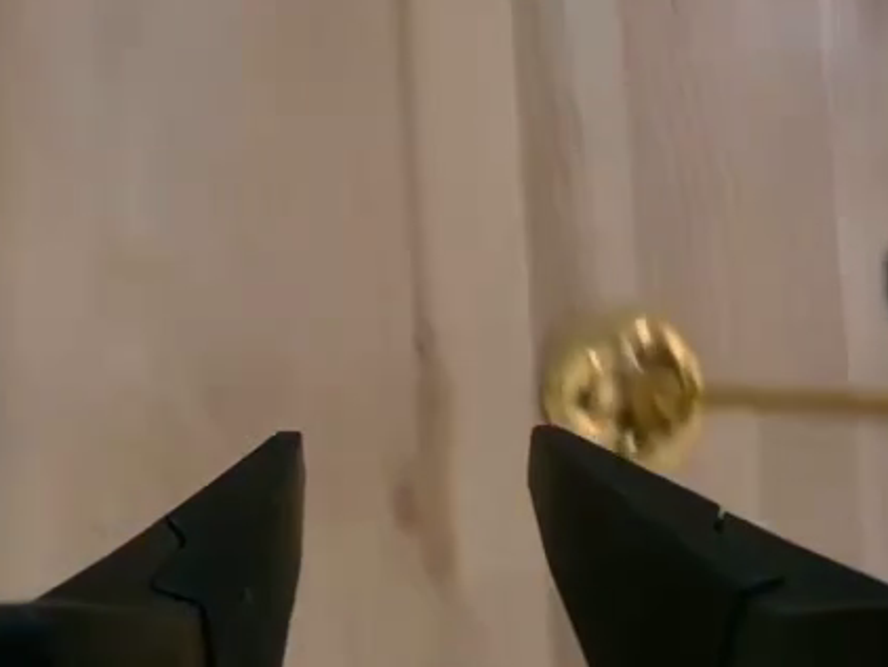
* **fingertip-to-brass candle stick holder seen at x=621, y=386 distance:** 181 millimeters
